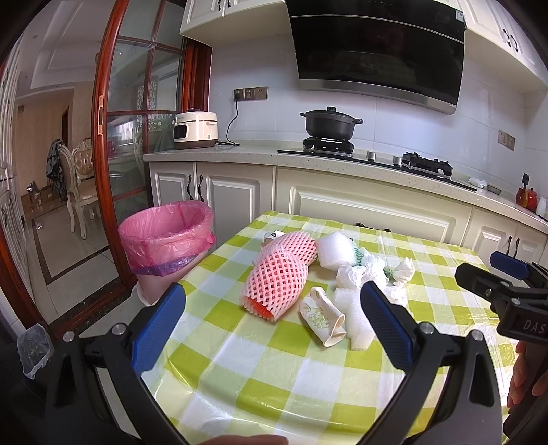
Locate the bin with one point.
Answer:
[164,236]

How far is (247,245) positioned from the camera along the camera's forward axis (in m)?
0.530

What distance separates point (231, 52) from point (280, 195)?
1.243 metres

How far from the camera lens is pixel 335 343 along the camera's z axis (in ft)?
0.861

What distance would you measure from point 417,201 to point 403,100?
0.688m

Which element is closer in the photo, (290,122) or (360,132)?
(360,132)

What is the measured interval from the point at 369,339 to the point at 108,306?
1383 millimetres

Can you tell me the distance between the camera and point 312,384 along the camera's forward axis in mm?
207

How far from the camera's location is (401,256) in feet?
1.601

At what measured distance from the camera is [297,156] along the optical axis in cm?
66.4

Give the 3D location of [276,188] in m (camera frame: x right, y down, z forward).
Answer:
(0.009, -0.134, 0.765)

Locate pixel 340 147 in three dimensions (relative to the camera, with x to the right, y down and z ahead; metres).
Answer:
(0.277, -0.321, 0.804)

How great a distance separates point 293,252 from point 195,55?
65.22 inches

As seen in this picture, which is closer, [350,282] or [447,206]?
[350,282]

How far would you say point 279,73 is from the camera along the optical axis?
1.084 meters

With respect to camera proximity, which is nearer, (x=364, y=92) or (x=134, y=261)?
(x=134, y=261)

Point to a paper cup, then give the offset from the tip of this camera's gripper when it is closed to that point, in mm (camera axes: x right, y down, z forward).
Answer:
(322, 316), offset (70, 97, 149)

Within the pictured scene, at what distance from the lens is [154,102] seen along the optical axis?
104.9 centimetres

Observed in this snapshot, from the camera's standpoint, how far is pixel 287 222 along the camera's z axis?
675 mm
